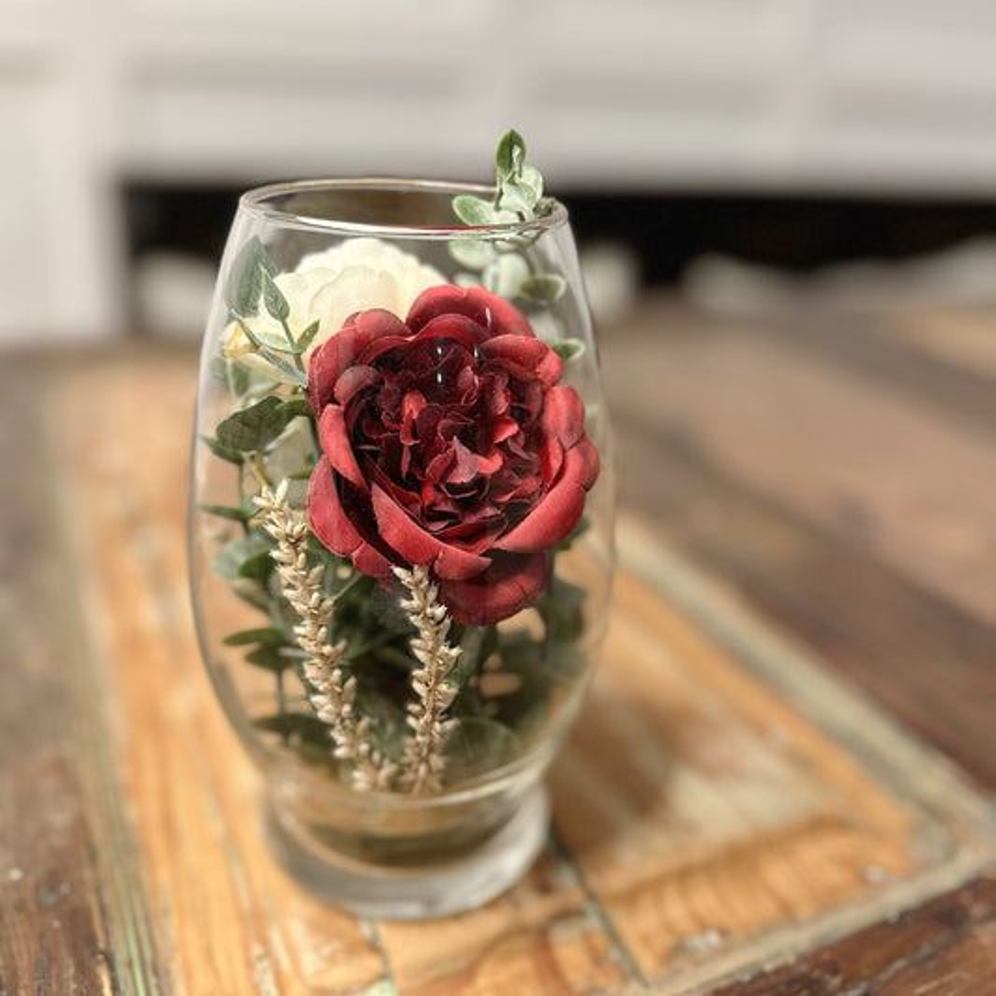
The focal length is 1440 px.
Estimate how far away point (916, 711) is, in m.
0.480
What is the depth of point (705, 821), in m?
0.427
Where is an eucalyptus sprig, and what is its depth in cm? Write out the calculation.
Pixel: (509, 210)
Opposite edges: (503, 135), (512, 296)
Apparent size = √((512 - 503)² + (296 - 135)²) = 161 px
Actual size ≈ 4.0 cm
Depth = focal length · actual size / apparent size = 1440 · 4.0 / 161 = 35.8 cm
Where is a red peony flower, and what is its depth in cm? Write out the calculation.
Pixel: (447, 451)
Opposite edges: (387, 313), (507, 615)
Apparent size = √((507 - 387)² + (615 - 313)²) = 325 px
Actual size ≈ 7.2 cm
Depth = focal length · actual size / apparent size = 1440 · 7.2 / 325 = 31.9 cm
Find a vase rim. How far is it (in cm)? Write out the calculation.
Pixel: (385, 184)
Opposite edges: (240, 199), (565, 217)
Apparent size = √((565 - 240)² + (217 - 199)²) = 325 px
Actual size ≈ 8.0 cm
Depth = focal length · actual size / apparent size = 1440 · 8.0 / 325 = 35.4 cm
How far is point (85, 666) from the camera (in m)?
0.487
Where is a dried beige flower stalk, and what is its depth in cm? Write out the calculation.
Pixel: (316, 641)
Opposite edges: (268, 488), (369, 787)
Apparent size = √((369 - 268)² + (787 - 488)²) = 316 px
Actual size ≈ 7.3 cm
Depth = focal length · actual size / apparent size = 1440 · 7.3 / 316 = 33.3 cm
